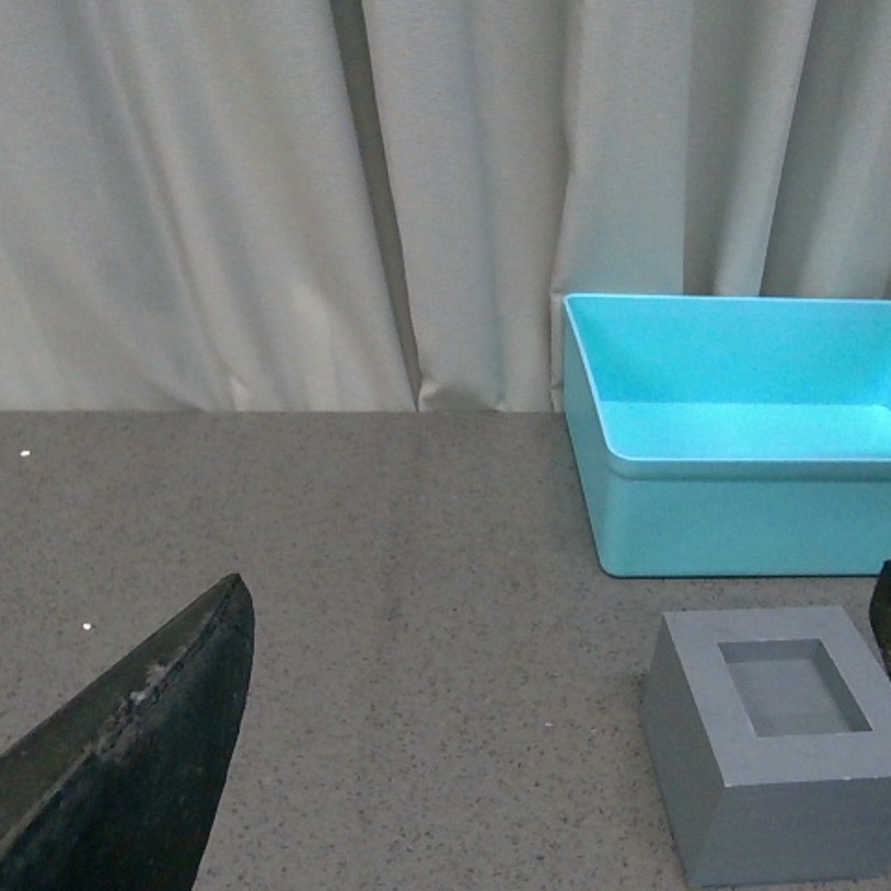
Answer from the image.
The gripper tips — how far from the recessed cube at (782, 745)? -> 0.240 m
